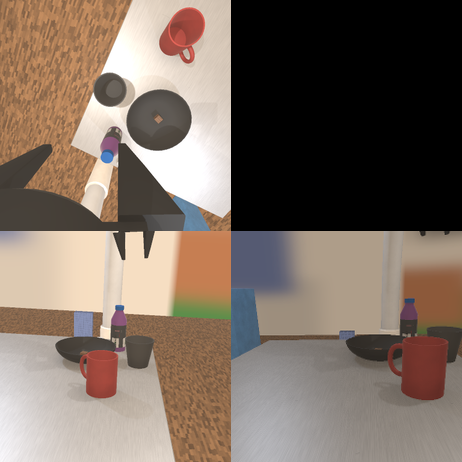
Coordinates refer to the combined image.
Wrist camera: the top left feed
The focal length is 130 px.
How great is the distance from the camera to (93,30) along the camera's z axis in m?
1.14

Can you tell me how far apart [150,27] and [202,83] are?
0.23 m

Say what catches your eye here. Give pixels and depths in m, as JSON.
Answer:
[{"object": "cup", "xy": [110, 89], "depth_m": 0.421}, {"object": "bowl", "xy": [166, 128], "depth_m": 0.429}, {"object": "bottle", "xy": [110, 144], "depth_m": 0.335}, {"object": "cube", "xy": [158, 118], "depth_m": 0.406}, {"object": "mug", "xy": [183, 33], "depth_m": 0.361}]

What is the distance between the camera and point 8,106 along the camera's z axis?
4.616 ft

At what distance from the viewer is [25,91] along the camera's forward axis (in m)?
1.34

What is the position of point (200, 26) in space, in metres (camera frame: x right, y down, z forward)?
(0.189, -0.198, 0.285)

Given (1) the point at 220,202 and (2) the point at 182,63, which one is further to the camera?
(1) the point at 220,202

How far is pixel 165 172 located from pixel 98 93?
0.37 m

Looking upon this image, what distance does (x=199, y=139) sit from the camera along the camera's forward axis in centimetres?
43.0

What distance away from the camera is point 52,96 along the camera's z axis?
132.6 centimetres

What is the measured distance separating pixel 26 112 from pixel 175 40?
4.980ft

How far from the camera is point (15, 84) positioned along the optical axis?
1341 millimetres

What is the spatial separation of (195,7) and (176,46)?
16.2 centimetres

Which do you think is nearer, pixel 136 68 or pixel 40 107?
pixel 136 68

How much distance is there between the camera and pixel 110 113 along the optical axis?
444 mm

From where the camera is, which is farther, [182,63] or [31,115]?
[31,115]

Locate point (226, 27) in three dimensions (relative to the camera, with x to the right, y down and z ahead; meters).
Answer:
(0.305, -0.240, 0.349)

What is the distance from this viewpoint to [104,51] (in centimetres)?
117.2
